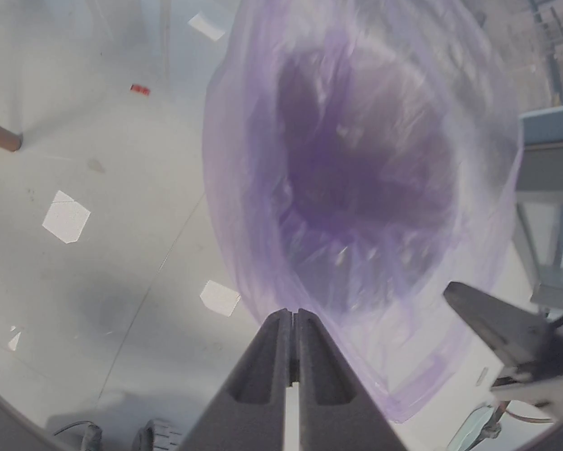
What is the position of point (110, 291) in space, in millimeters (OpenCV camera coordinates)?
(-259, 108, 310)

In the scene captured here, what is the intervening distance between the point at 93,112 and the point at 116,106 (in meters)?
0.038

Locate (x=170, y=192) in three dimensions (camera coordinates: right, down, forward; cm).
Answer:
(-16.3, -4.5, 32.4)

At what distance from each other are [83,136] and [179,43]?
0.208 metres

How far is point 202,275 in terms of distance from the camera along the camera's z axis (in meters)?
0.358

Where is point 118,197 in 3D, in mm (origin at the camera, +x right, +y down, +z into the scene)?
(-235, -35, 298)

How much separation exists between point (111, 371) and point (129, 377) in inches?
1.28

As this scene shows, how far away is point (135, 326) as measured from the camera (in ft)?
1.081

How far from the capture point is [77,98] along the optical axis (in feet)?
0.818

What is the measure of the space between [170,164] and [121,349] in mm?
314

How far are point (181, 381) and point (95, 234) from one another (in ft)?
0.948

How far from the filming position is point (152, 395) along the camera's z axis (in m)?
0.352

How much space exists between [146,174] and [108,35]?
0.801 ft

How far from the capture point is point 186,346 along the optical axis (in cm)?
36.3

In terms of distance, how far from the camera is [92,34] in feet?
0.768

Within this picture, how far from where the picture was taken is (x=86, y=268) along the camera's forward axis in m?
0.293

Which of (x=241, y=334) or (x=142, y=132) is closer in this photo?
(x=142, y=132)

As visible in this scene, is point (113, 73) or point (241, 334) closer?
point (113, 73)

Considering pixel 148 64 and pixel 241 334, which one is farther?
pixel 241 334

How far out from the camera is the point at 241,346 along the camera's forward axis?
1.302 ft

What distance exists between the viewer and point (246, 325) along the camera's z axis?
15.52 inches
